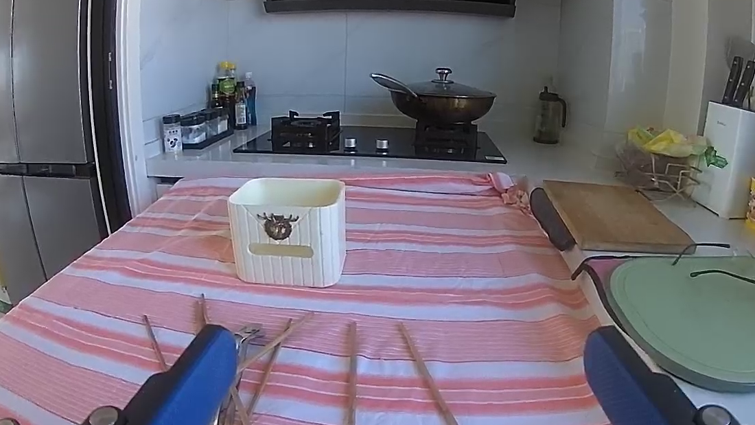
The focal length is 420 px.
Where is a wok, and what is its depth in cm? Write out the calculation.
Pixel: (444, 103)
Endpoints: (392, 101), (493, 92)
Size in the image = √((493 - 392)² + (101 - 92)²) = 101 px
Actual size ≈ 29.8 cm
Distance = focal length × actual size / size in the image = 420 × 29.8 / 101 = 123.9 cm
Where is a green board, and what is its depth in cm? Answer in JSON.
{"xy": [723, 332], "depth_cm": 36.4}
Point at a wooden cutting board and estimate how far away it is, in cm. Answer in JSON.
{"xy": [605, 217], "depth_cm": 69.3}
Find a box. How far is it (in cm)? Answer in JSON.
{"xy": [287, 226], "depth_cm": 56.7}
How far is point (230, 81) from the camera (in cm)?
140.8
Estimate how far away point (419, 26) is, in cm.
145.7
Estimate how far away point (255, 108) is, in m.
1.572
